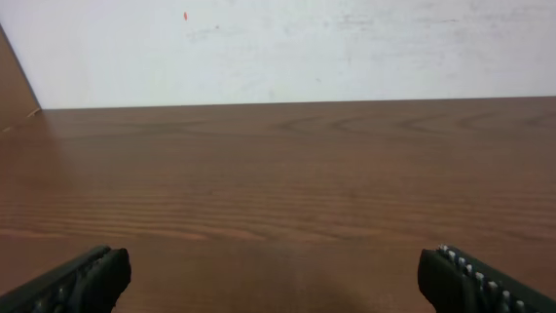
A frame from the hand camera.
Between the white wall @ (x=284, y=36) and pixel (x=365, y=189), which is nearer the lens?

pixel (x=365, y=189)

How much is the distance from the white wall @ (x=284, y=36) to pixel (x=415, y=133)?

27.3 cm

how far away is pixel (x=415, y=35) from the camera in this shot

53.9 cm

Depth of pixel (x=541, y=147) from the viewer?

44.1 cm

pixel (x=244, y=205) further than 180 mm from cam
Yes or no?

yes

